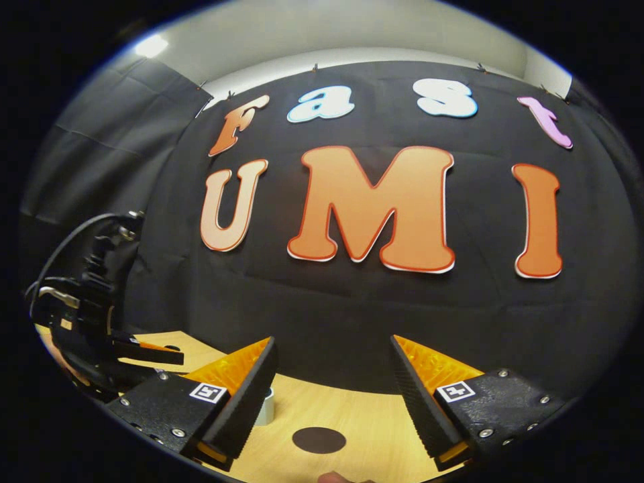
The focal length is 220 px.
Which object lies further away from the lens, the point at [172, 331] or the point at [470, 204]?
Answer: the point at [172, 331]
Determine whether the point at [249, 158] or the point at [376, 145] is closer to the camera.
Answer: the point at [376, 145]
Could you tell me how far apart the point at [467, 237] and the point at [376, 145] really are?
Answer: 31.0 centimeters
